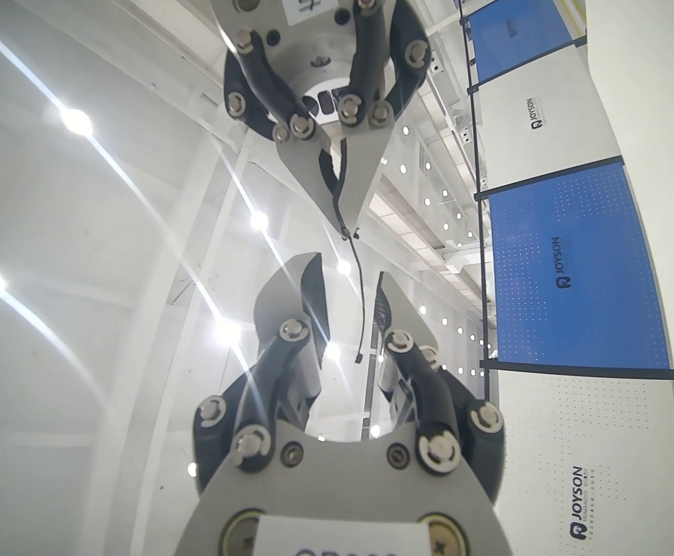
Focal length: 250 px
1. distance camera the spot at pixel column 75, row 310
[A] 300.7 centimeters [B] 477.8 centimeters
[A]
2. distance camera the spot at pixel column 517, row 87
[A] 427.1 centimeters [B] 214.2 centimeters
[B]
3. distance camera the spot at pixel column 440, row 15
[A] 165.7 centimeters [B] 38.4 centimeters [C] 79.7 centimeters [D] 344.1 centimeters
[D]
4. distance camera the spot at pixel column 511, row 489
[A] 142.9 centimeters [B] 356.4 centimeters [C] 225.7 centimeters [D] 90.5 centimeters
[A]
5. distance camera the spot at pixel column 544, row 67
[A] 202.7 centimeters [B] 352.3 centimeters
[A]
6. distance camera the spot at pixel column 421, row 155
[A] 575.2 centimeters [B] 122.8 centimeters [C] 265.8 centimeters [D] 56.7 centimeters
[A]
